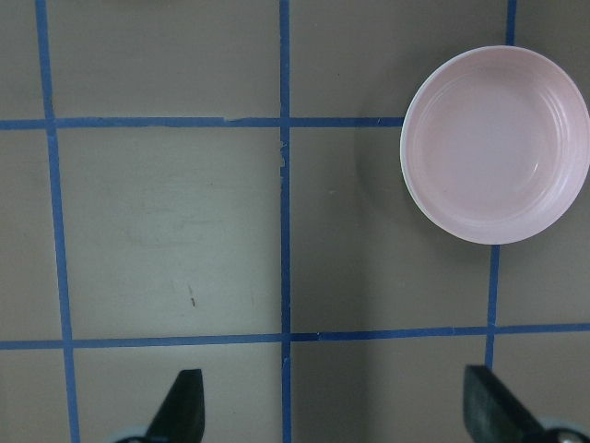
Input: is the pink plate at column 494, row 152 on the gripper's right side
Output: yep
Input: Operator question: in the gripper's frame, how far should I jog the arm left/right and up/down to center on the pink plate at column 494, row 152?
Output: right 20.2 centimetres and up 9.9 centimetres
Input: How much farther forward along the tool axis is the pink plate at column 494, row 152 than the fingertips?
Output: approx. 32.5 centimetres
